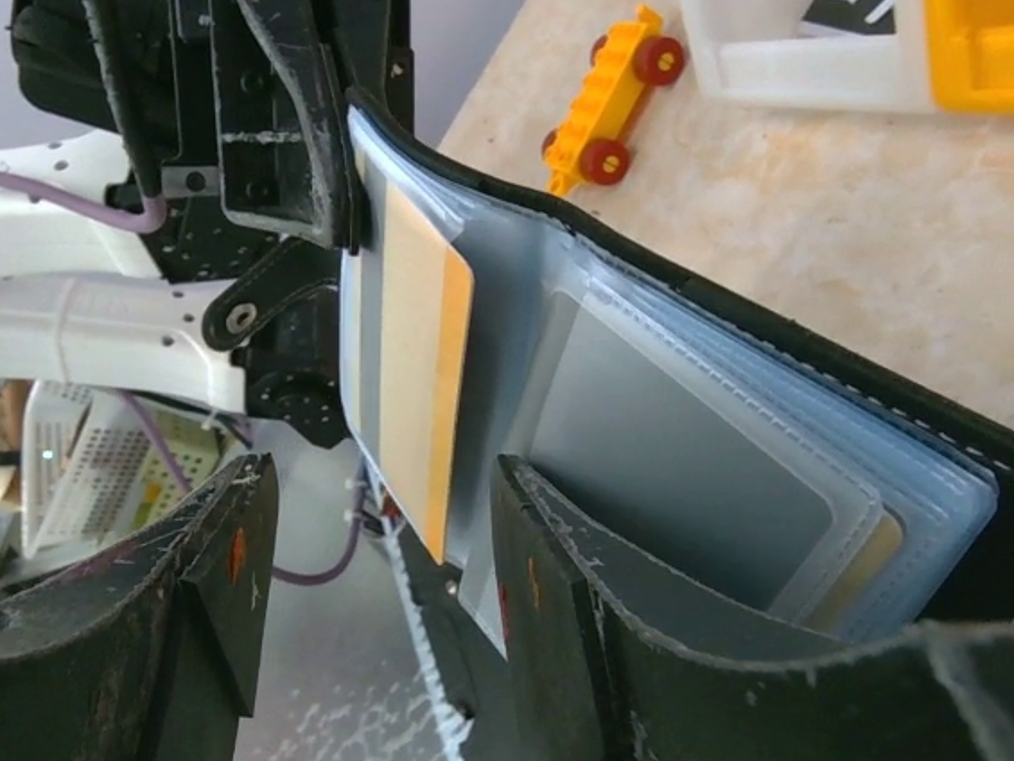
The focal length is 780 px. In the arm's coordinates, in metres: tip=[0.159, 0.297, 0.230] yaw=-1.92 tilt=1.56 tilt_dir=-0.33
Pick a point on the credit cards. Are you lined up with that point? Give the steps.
Credit cards: at (429, 350)
Where the gripper would land if lowered vertically: (943, 670)
Offset right in the picture ~ 0.013 m, after correcting for the viewing angle (in raw pixels, the point is left of the landing spot)
Offset up in the picture ~ 0.022 m
Picture right, in the arm's axes = (cos(yaw), sin(yaw)) = (cos(-1.92), sin(-1.92)) = (-0.342, -0.940)
Picture up, in the arm's axes = (-sin(yaw), cos(yaw)) = (0.940, -0.342)
Move = offset right * picture right + offset up * picture up = 0.013 * (-0.342, -0.940) + 0.022 * (0.940, -0.342) = (0.016, -0.020) m
Target = tip + move = (0.159, 0.297) + (0.016, -0.020) = (0.175, 0.277) m
Distance to move = sqrt(0.016**2 + (-0.020)**2) = 0.026 m
Lined up (within 0.02 m)? 0.026 >= 0.02, so no
